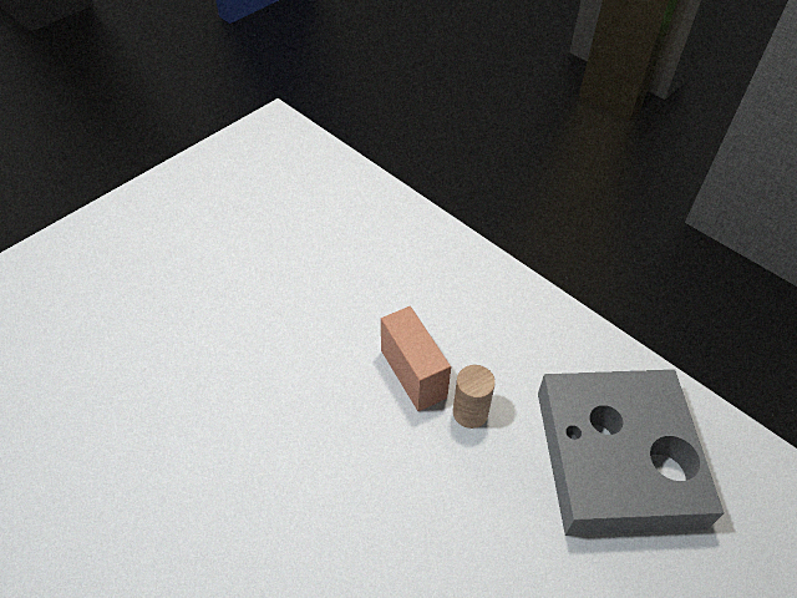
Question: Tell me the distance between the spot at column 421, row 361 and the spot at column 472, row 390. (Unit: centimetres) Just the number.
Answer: 6.4

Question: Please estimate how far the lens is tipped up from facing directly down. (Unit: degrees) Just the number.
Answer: 38

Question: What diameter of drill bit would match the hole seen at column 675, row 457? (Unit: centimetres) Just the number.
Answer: 5.0

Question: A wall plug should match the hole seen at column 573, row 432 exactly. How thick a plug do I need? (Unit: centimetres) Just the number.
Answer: 1.7

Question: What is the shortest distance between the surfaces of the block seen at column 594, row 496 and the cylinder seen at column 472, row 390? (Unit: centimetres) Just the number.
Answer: 6.0

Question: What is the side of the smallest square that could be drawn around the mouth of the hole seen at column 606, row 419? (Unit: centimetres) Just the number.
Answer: 3.5

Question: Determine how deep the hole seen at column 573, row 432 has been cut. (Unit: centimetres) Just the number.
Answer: 1.8

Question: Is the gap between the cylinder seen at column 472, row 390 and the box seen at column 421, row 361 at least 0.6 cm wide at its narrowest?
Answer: Yes

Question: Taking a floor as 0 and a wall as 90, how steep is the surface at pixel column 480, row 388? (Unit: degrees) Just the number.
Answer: 0

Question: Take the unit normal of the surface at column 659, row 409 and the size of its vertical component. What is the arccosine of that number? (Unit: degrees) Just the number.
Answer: 0

